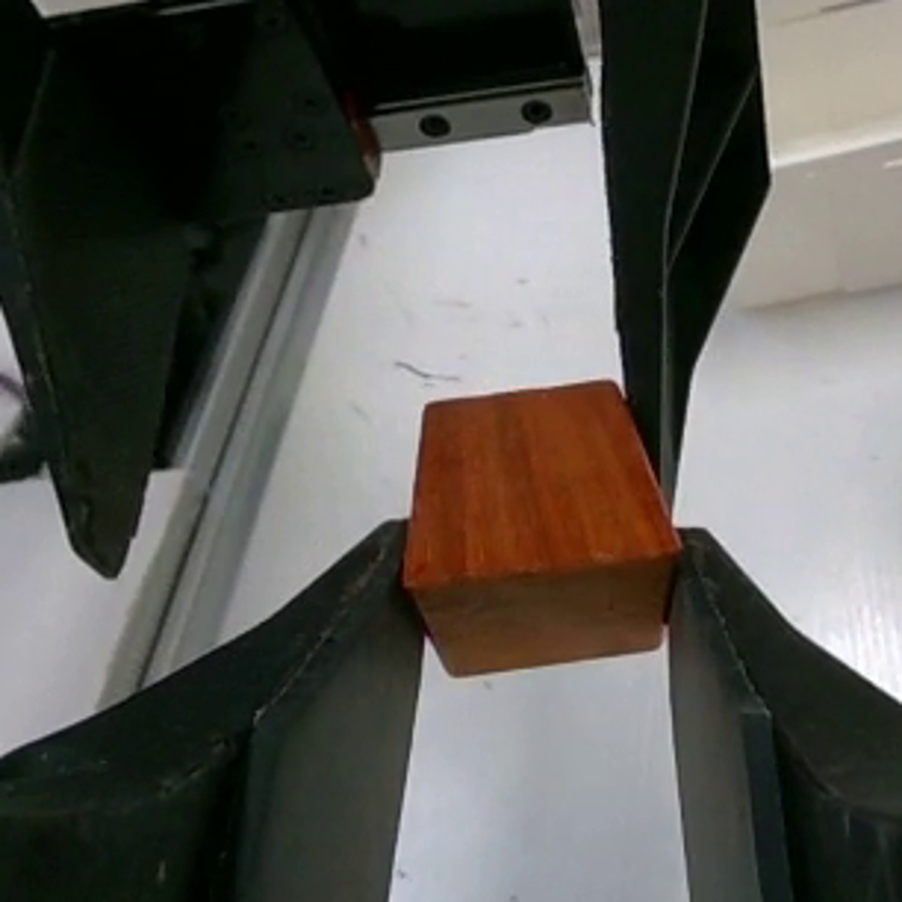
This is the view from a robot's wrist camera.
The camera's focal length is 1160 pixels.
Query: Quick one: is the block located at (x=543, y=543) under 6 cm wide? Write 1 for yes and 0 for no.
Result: 1
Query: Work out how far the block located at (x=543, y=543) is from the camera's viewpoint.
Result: 13.5 cm
